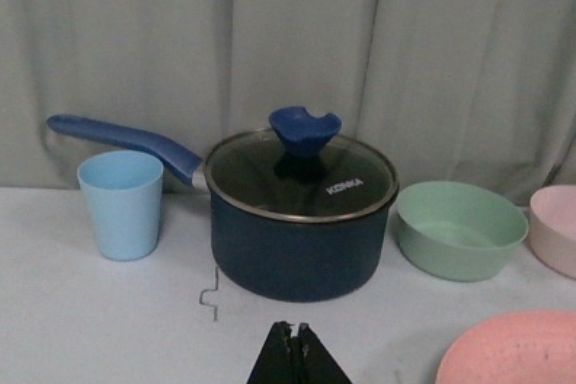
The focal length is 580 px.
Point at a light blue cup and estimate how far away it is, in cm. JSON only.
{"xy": [131, 233], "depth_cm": 53.1}
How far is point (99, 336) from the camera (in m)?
0.468
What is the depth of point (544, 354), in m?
0.434
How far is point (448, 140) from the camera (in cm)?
58.7
